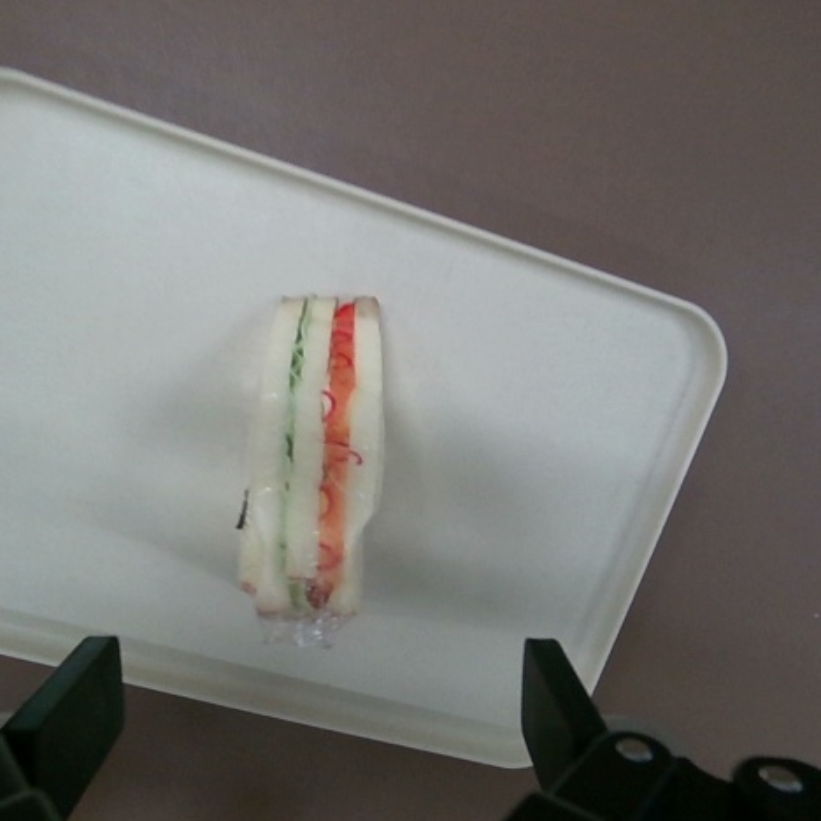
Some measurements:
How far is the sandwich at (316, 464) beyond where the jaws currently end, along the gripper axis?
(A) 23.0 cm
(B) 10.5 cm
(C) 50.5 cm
(B)

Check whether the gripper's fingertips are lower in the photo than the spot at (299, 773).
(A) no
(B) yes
(A)

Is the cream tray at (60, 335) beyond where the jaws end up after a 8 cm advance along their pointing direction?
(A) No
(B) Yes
(B)

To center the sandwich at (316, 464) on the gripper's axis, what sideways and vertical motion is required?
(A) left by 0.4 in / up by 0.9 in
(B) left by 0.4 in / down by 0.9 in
(A)

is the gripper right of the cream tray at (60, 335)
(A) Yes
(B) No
(A)

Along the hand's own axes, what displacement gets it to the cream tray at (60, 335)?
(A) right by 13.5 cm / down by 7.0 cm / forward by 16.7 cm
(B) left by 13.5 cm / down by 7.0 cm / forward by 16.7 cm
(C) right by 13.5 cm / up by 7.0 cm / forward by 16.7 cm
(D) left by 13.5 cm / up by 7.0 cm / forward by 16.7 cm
(D)

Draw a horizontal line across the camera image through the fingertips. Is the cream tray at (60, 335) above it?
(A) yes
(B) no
(A)

